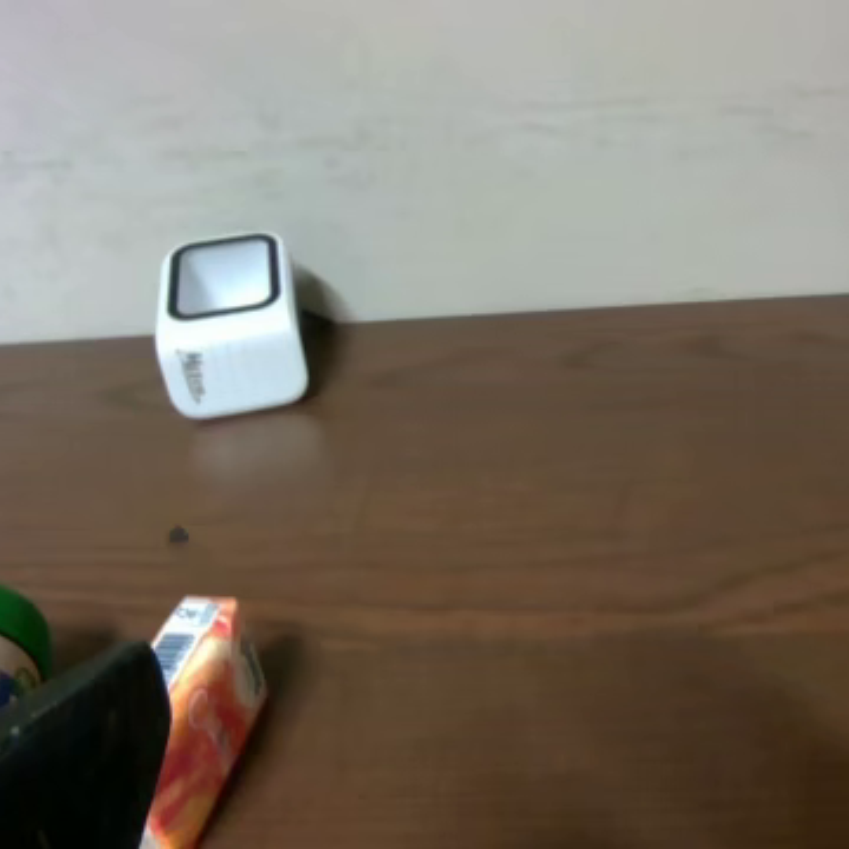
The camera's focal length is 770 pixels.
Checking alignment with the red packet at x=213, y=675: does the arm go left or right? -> Left
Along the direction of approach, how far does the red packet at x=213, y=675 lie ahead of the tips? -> Approx. 12.3 cm
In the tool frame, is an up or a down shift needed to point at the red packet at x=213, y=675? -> Down
